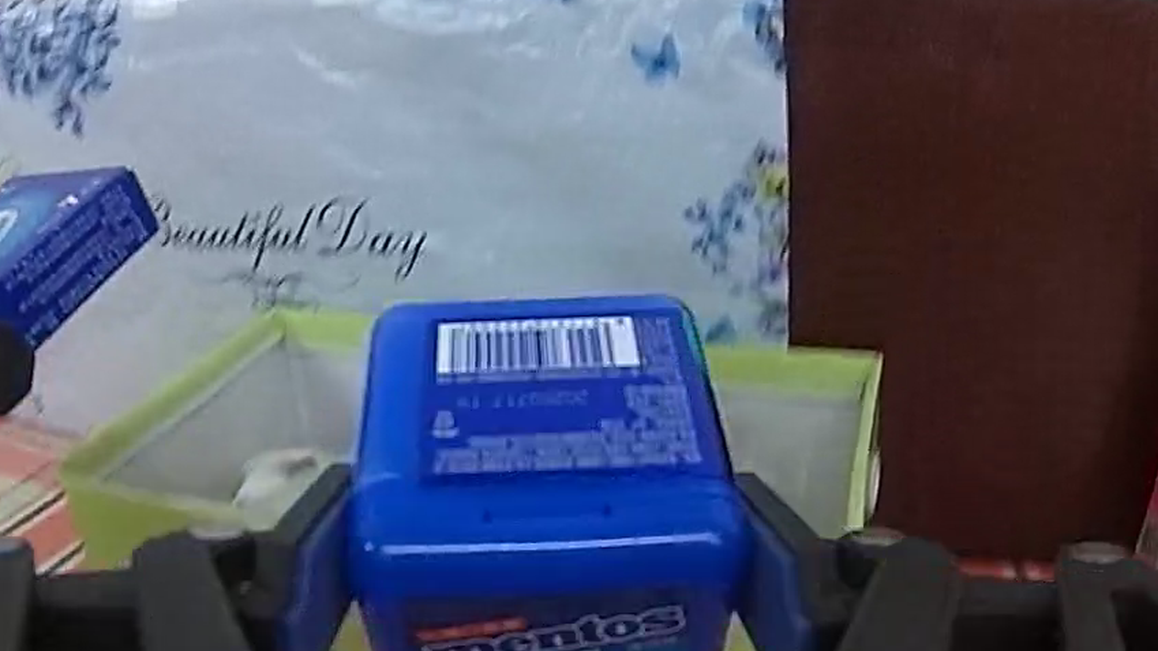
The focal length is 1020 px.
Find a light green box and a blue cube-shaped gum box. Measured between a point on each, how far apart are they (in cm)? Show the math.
Light green box: pixel (281, 382), depth ≈ 48.0 cm
Blue cube-shaped gum box: pixel (547, 524), depth ≈ 11.5 cm
Offset in the image plane ≈ 13.1 cm
Depth offset = 48.0 − 11.5 = 36.5 cm
Total distance = √(offset in the image plane² + depth offset²) = √(13.1² + 36.5²) = 38.8 cm
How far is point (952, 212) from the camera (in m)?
0.37
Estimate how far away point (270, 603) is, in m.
0.09
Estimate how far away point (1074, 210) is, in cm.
35.6
